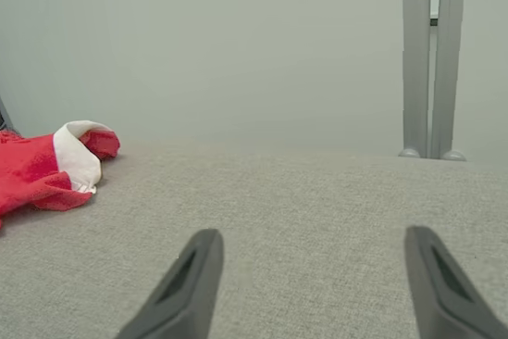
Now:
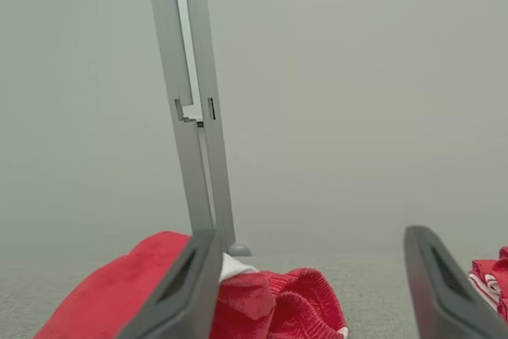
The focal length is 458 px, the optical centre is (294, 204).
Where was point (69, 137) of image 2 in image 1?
[286, 17]
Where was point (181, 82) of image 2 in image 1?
out of view
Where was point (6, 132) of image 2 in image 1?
[224, 10]
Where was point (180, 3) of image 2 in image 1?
out of view
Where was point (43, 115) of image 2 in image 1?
out of view
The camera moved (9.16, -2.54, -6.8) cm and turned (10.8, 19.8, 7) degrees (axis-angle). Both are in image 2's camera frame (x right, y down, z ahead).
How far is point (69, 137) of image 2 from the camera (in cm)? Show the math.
Match in image 1: (286, 17)
Lens distortion: small
Corrected for the turn = (286, 17) rotated by (-10.8, -19.8, -7) degrees = (107, 114)
Parallax in x = 107 - 69 = 38 px
Pixels from centre = 107 - 294 = -187 px
Depth = (focal length × move right - pixels from centre × move ahead) / parallax = (458 × 9.16 - (-187) × (-6.8)) / 38 = (4195.28 - 1271.6) / 38 = 2923.68 / 38 = 76.9 cm
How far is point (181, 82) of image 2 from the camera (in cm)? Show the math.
Match in image 1: out of view, so can't triangulate
Depth ≈ 72.3 cm
